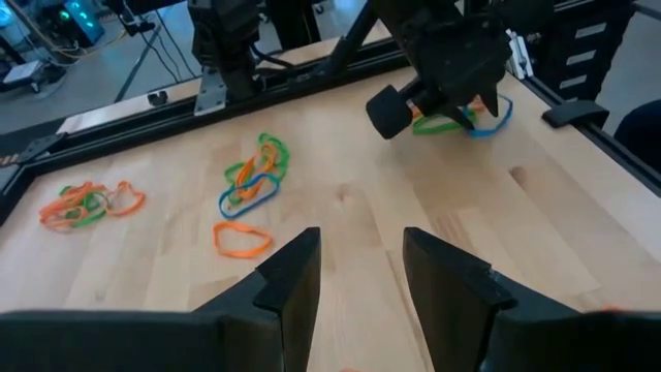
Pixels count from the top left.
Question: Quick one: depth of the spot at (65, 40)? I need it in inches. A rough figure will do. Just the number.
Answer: 146

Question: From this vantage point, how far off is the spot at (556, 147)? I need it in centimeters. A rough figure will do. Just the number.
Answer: 34

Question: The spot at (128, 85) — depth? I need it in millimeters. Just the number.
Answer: 2856

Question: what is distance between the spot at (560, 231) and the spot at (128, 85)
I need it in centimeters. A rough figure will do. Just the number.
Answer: 337

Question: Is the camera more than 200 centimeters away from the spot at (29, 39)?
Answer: yep

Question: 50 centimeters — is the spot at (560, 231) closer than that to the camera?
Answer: yep

